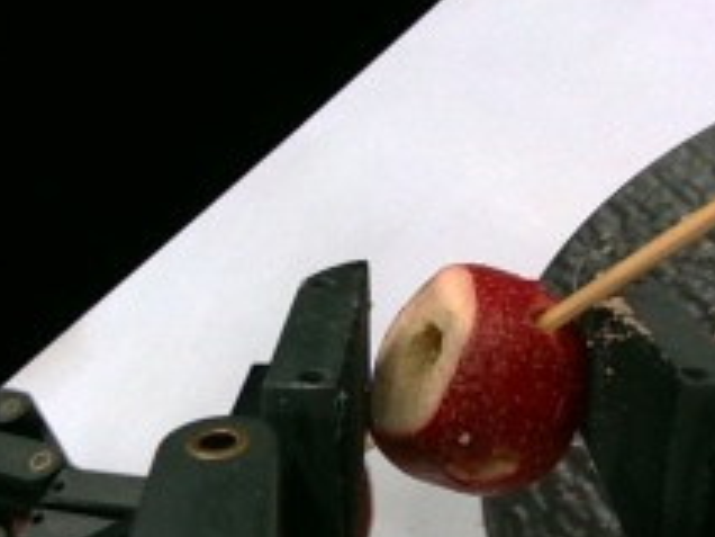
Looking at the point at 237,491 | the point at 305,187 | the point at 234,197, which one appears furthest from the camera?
the point at 234,197

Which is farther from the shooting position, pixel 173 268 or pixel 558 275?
pixel 173 268

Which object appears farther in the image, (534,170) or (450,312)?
(534,170)

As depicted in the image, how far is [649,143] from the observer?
275mm

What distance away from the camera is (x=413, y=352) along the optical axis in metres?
0.094

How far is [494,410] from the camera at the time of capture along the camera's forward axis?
0.084 meters

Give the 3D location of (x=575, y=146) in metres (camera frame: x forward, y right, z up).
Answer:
(0.303, 0.092, 0.051)

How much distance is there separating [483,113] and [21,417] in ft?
0.851

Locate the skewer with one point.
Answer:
[706, 224]

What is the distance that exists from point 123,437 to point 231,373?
0.216 feet

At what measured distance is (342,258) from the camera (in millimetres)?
354

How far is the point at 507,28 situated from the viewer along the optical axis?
41.9 cm

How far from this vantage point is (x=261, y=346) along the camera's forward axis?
0.345 metres

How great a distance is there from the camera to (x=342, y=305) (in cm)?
9.1

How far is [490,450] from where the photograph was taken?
0.279 ft

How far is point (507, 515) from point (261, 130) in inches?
30.26

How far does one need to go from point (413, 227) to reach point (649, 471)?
0.264 meters

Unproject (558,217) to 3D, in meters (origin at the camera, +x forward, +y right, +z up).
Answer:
(0.277, 0.078, 0.020)
